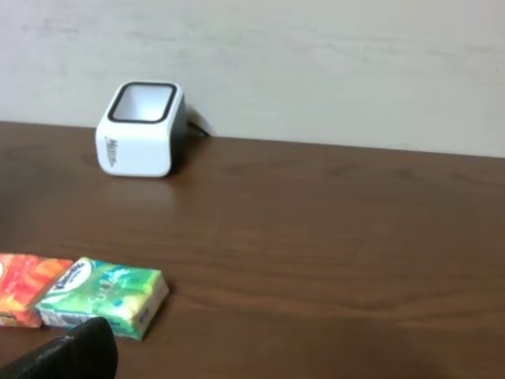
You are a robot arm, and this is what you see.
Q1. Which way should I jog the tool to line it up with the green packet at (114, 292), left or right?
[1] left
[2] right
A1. 1

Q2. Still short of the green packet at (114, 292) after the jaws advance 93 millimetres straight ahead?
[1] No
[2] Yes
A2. 2

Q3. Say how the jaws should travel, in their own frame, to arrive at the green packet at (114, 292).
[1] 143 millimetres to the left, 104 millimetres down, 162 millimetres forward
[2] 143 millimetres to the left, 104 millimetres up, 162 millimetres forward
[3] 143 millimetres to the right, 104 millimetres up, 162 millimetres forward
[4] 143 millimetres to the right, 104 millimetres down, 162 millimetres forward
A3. 1

